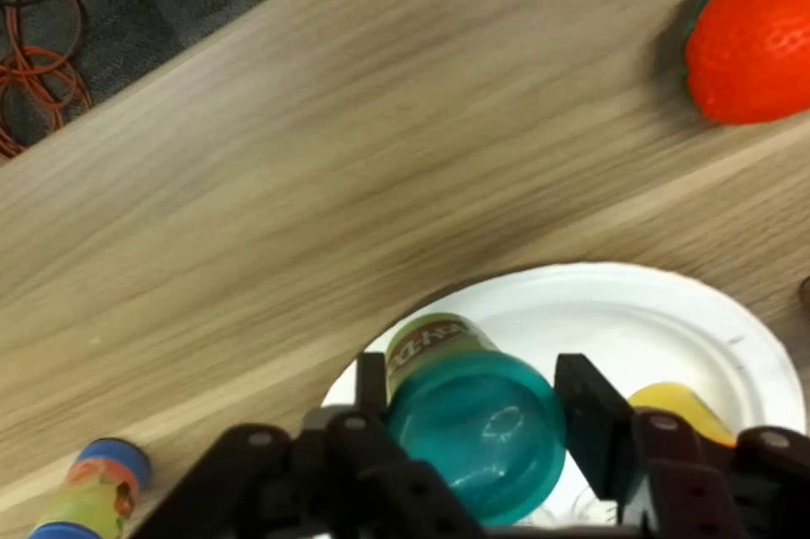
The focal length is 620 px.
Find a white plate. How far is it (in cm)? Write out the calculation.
Location: (662, 330)
Opposite edges: (446, 296), (795, 372)
Span in pixels = sqrt((795 - 446)^2 + (372 - 296)^2) = 357 px
True span: about 14.6 cm
Distance = focal length * true span / span in pixels = 620 * 14.6 / 357 = 25.4 cm
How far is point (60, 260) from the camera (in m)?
0.245
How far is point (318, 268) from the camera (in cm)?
24.7
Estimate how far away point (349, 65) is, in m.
0.212
